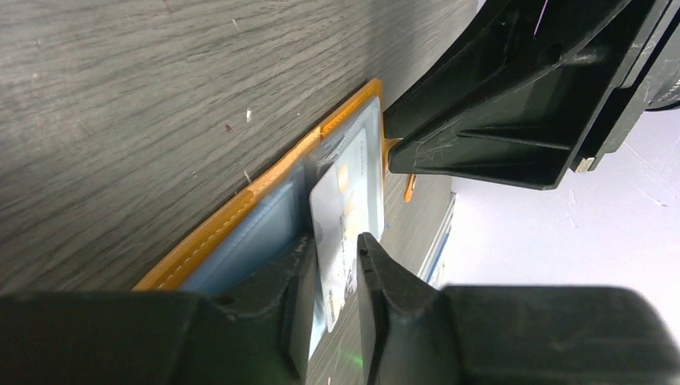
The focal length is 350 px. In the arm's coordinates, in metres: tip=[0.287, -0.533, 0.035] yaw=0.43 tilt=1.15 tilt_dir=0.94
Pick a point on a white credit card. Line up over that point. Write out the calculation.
White credit card: at (338, 196)
Where the gripper would land: (330, 235)
Offset right in the picture ≈ 0.010 m
Offset up in the picture ≈ 0.014 m
Picture right, in the arm's axes = (cos(yaw), sin(yaw)) = (cos(0.43), sin(0.43)) = (0.909, 0.417)
Picture up, in the arm's axes = (-sin(yaw), cos(yaw)) = (-0.417, 0.909)
Move = offset right * picture right + offset up * picture up = 0.010 * (0.909, 0.417) + 0.014 * (-0.417, 0.909) = (0.003, 0.017) m
Target = tip + move = (0.287, -0.533) + (0.003, 0.017) = (0.290, -0.516) m
Distance to move = sqrt(0.003^2 + 0.017^2) = 0.017 m
Lined up before moving (within 0.02 m)? 0.017 < 0.02, so yes
